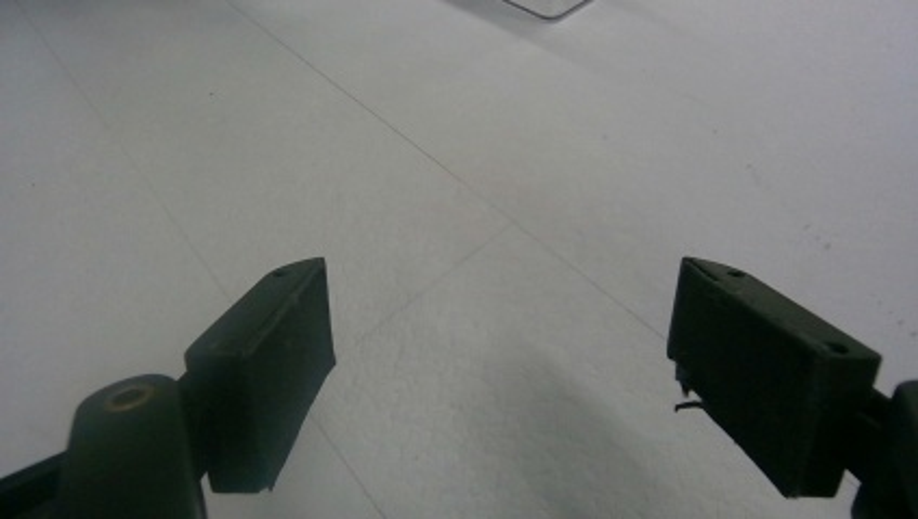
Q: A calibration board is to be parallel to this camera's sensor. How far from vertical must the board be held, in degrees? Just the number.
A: 56
